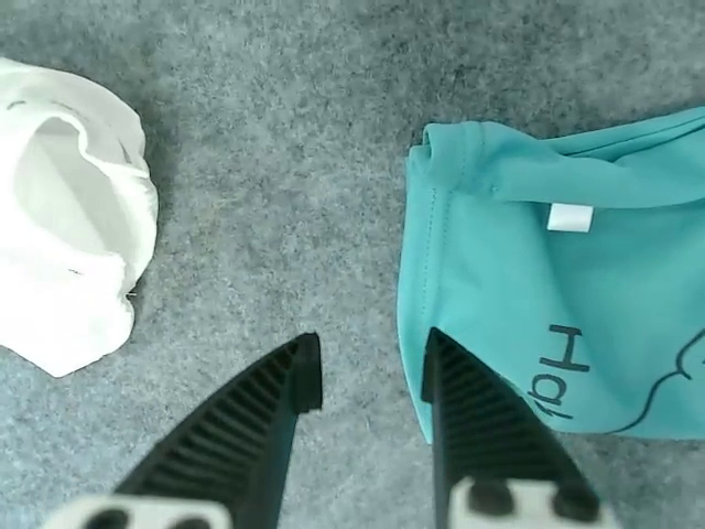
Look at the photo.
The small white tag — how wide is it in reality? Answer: 0.4 inches
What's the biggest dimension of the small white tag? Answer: 0.6 inches
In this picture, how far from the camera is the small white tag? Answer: 7.6 inches
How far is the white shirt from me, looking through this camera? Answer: 7.2 inches
